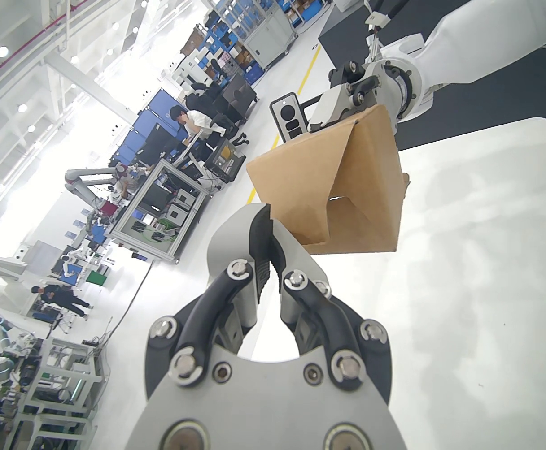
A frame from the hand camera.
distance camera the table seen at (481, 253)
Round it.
35 cm
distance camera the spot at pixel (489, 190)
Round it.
39 cm
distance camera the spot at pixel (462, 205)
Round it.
41 cm
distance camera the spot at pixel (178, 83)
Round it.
382 cm
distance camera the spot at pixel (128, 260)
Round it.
511 cm
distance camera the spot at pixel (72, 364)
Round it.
288 cm
